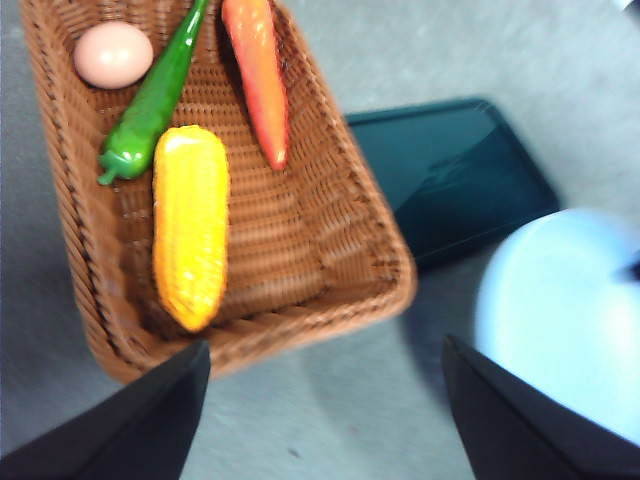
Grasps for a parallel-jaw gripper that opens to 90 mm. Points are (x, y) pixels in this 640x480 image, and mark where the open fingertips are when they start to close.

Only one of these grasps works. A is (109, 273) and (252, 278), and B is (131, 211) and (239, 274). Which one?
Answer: B

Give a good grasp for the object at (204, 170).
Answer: [[134, 228], [235, 238]]

